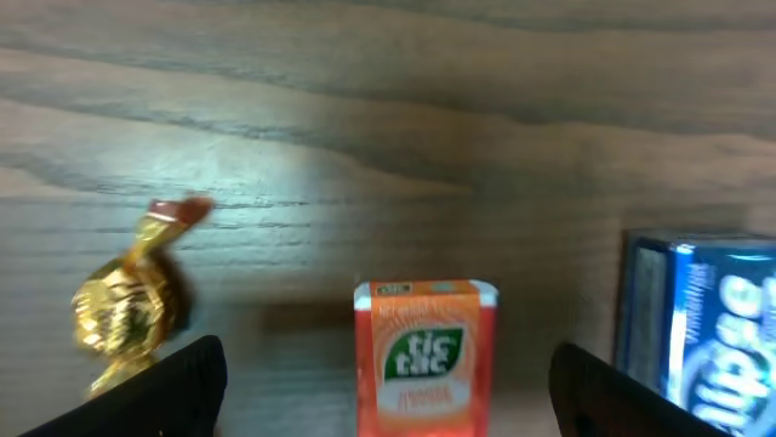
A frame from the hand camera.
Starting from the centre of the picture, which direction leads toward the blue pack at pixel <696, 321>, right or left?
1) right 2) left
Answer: 1
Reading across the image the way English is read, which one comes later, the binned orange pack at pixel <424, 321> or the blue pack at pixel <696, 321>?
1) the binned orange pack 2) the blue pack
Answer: 2
